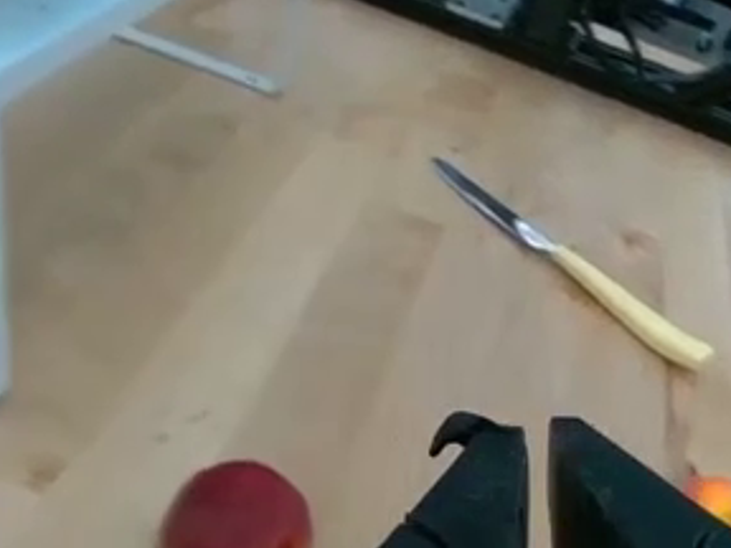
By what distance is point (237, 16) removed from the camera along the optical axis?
24.81 inches

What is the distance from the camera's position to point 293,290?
0.41 meters

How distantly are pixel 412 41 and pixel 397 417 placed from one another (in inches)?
16.17

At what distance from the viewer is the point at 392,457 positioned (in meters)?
0.34

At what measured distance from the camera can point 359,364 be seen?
0.38 m

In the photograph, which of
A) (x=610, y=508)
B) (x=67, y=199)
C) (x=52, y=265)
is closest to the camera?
(x=610, y=508)

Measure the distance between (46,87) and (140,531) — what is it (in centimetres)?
30.1

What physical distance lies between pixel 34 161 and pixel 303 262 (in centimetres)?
14.5

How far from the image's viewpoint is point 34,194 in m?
0.42

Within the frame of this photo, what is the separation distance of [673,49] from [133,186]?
2.217 feet

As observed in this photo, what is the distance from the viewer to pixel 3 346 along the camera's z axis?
30.1 centimetres

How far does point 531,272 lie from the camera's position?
1.535ft

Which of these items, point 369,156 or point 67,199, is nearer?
point 67,199

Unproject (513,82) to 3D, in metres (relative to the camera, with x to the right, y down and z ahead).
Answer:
(0.122, -0.156, 0.669)

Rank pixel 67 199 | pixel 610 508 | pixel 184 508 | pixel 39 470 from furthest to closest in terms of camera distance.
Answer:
pixel 67 199 → pixel 39 470 → pixel 184 508 → pixel 610 508

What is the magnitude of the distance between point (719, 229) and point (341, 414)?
1.166 ft

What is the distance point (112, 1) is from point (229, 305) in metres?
0.15

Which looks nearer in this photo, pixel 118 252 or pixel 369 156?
pixel 118 252

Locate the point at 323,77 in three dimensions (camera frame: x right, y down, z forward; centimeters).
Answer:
(-2.8, -13.8, 59.0)

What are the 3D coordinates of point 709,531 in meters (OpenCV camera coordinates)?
(0.031, 0.023, 0.070)

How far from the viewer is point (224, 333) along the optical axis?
1.217ft

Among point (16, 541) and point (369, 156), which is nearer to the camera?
point (16, 541)

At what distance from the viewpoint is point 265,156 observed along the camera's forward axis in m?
0.49
